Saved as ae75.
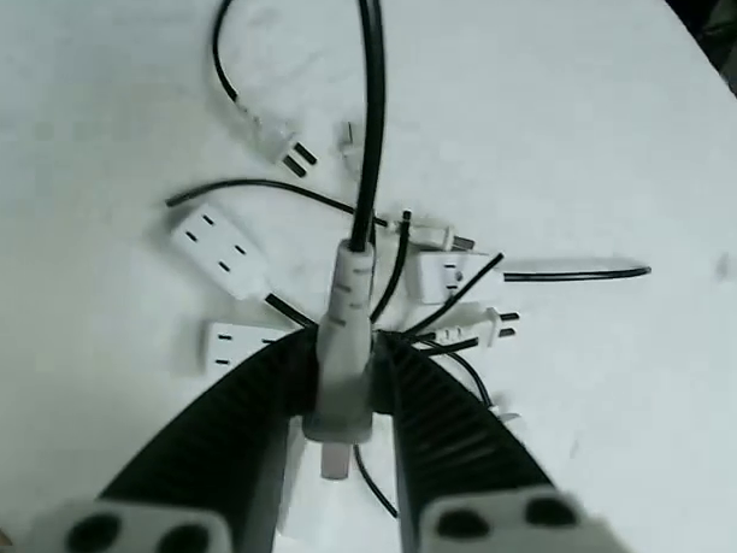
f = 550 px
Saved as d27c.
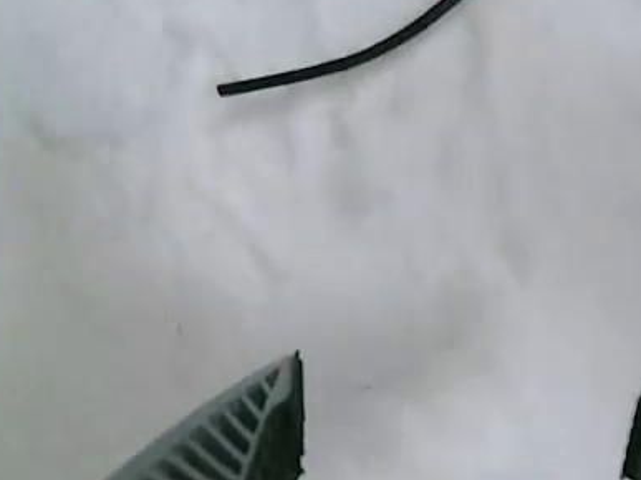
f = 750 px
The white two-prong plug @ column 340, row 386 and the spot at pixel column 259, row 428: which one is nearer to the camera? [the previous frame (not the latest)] spot at pixel column 259, row 428
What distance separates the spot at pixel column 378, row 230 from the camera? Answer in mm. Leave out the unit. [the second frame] 159
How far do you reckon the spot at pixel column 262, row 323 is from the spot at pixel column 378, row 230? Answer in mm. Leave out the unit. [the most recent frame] 33
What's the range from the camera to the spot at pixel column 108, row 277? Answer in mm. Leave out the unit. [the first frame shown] 272
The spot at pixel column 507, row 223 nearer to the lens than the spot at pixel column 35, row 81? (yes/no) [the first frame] No
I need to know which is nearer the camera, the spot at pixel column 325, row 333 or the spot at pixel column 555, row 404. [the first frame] spot at pixel column 325, row 333
